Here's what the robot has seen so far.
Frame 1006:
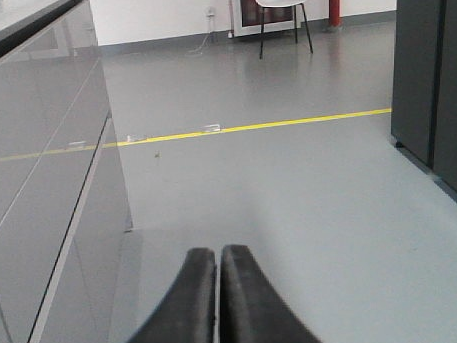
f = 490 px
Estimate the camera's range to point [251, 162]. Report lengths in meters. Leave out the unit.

2.36

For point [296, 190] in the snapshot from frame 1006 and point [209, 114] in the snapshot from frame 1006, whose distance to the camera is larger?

point [209, 114] in the snapshot from frame 1006

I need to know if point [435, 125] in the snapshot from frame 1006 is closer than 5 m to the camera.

Yes

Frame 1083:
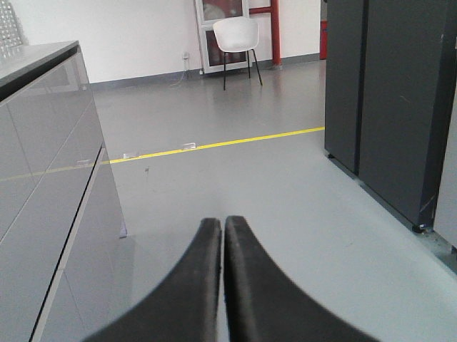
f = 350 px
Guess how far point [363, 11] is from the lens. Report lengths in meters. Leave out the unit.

1.57

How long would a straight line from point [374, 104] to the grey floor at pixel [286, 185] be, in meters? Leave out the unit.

0.63

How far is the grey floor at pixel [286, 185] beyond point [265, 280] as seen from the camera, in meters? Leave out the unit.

1.88

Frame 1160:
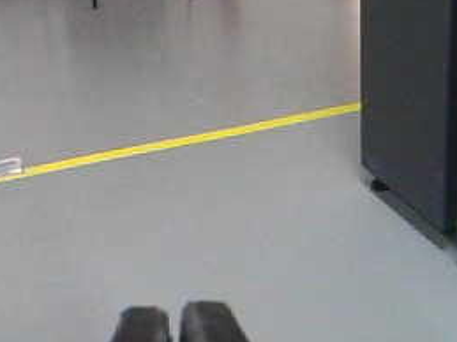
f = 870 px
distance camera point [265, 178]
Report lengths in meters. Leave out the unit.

2.21

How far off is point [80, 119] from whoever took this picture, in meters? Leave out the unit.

2.68

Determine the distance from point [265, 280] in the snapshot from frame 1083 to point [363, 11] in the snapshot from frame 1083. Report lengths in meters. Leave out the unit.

1.75

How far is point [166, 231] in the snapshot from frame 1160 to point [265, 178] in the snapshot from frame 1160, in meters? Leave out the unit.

0.34

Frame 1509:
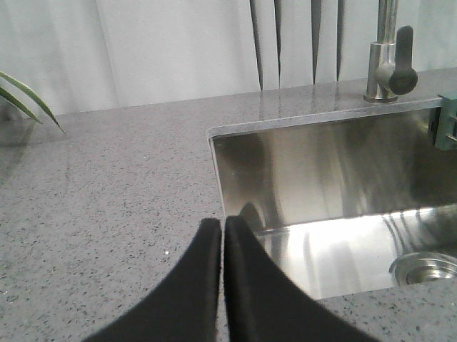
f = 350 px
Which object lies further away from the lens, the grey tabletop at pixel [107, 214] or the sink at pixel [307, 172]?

sink

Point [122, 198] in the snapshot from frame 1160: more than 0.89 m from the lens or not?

Yes

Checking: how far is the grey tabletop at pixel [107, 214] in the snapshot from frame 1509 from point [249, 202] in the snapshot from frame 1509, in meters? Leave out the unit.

0.29

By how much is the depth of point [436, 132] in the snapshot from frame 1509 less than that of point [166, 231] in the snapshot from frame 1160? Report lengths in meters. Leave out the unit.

1.43

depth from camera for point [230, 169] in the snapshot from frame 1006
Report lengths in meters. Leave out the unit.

2.31

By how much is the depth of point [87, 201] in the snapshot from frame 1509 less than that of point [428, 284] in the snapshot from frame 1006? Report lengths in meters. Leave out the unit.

1.12

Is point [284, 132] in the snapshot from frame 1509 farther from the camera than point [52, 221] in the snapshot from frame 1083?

No

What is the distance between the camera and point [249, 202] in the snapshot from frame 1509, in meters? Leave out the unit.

0.58

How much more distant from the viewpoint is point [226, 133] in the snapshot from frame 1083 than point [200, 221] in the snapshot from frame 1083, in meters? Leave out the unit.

1.10

